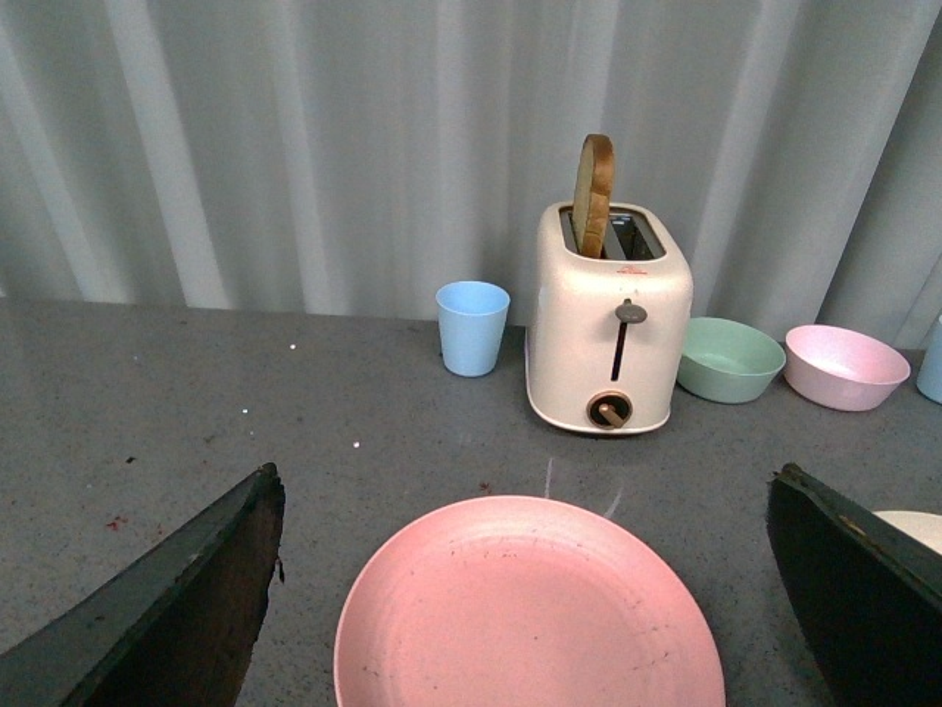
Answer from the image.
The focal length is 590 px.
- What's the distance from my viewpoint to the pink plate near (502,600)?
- 15.8 in.
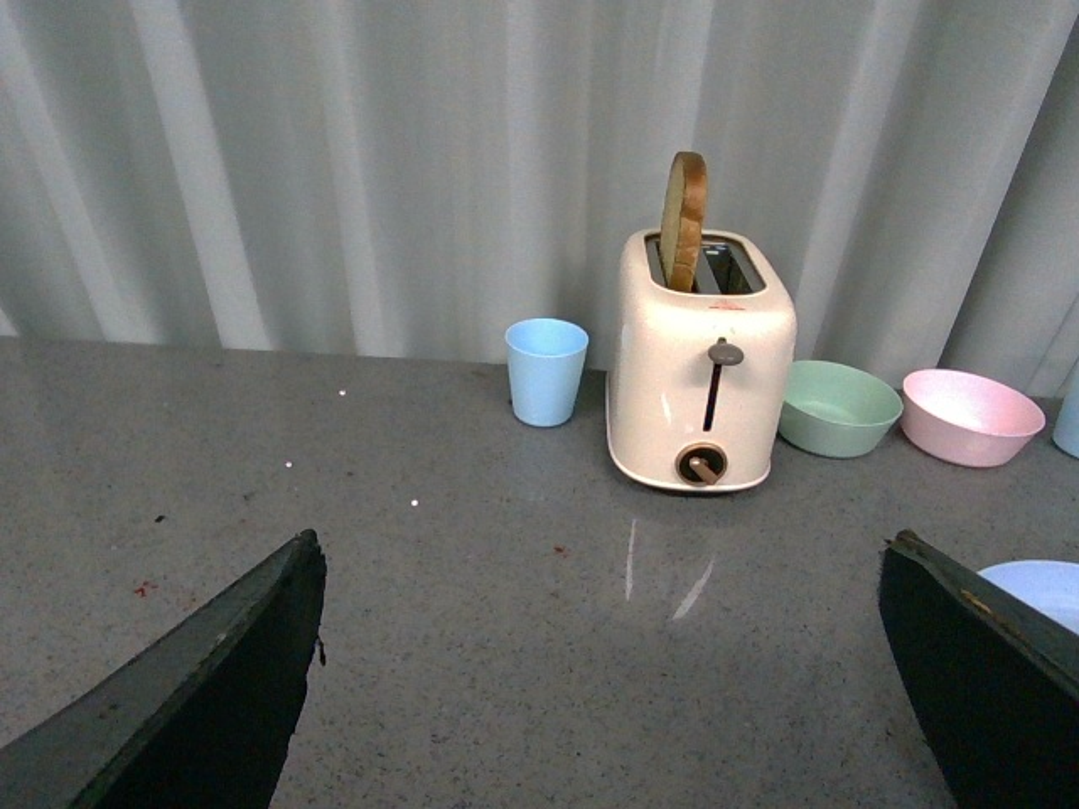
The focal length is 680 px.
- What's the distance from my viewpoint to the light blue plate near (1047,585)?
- 17.4 in.
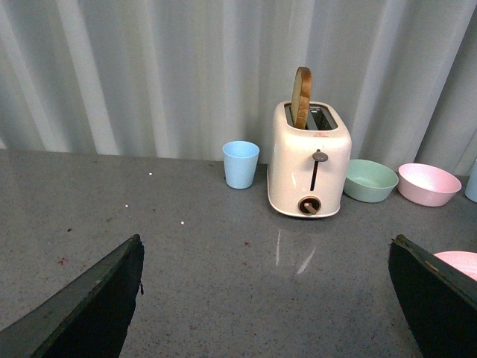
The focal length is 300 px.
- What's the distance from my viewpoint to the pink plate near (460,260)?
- 17.4 in.
